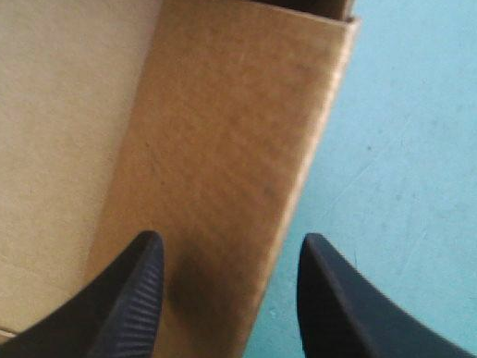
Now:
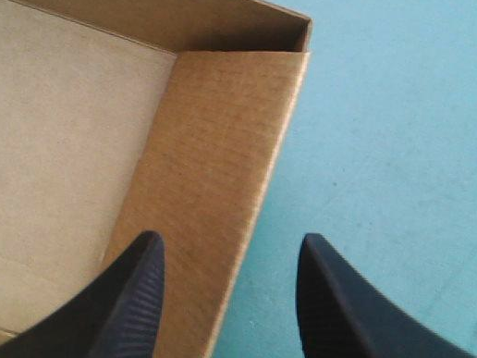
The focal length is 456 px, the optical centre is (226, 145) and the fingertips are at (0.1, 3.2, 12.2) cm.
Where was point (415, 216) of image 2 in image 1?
[466, 186]
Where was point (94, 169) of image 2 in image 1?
[67, 140]
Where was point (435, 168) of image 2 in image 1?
out of view
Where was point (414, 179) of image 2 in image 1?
[466, 141]
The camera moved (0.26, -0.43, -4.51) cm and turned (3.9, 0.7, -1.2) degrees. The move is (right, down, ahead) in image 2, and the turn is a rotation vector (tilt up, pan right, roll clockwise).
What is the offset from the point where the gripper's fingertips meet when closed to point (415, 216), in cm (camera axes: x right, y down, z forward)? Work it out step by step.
In image 1: (466, 186)
Lens distortion: small
Corrected for the turn = (466, 186) rotated by (-3.9, -0.7, 1.2) degrees = (460, 222)
Parallax in x = 460 − 415 = 45 px
Pixels from centre = 460 − 226 = 234 px
Depth = (focal length × move right − pixels from centre × move ahead) ÷ parallax = (456 × 0.26 − 234 × (-4.51)) ÷ 45 = (118.56 − (-1055.34)) ÷ 45 = 1173.9 ÷ 45 = 26.1 cm
Right of the camera = (x − centre x) × depth ÷ focal length = (415 − 226) × 26.1 ÷ 456 = 10.8 cm
Down from the camera = (y − centre y) × depth ÷ focal length = (216 − 145) × 26.1 ÷ 456 = 4.1 cm
From the fingertips = (right, down, depth) − fingertips = (10.8, 4.1, 26.1) − (0.1, 3.2, 12.2) = (10.7, 0.9, 13.9) cm
Between the fingers? no
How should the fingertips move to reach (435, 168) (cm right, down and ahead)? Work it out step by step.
In image 1: out of view, so can't triangulate
Estimated depth ≈ 26.2 cm
Right of the camera = (x − centre x) × depth ÷ focal length = (435 − 226) × 26.2 ÷ 456 = 12.0 cm
Down from the camera = (y − centre y) × depth ÷ focal length = (168 − 145) × 26.2 ÷ 456 = 1.3 cm
From the fingertips = (right, down, depth) − fingertips = (12.0, 1.3, 26.2) − (0.1, 3.2, 12.2) = (11.9, -1.9, 14.0) cm
Between the fingers? no
